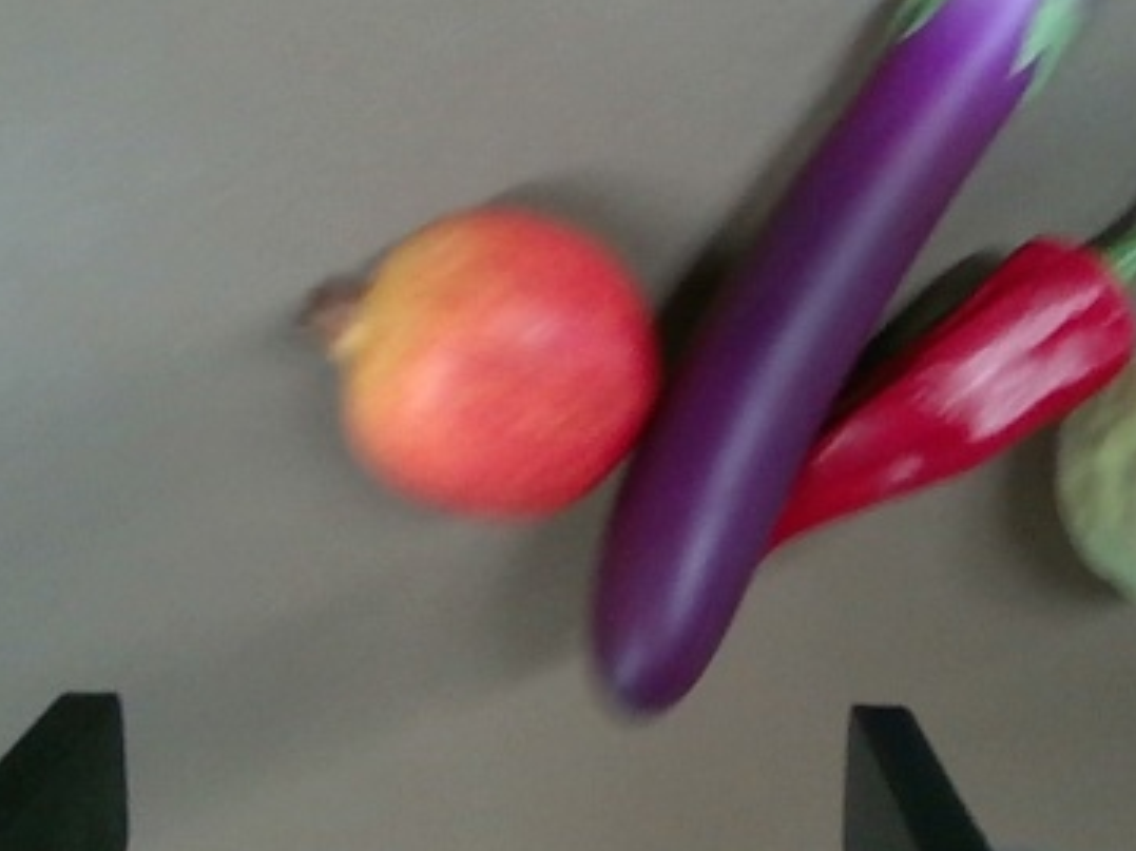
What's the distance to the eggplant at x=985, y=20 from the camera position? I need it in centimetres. About 29.7 cm
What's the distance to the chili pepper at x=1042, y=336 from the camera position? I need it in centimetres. About 31.0 cm
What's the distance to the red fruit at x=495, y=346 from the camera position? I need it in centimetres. About 27.7 cm
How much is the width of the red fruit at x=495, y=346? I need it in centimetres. About 7.8 cm
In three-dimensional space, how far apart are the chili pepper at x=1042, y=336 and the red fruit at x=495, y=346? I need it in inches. About 5.5 in
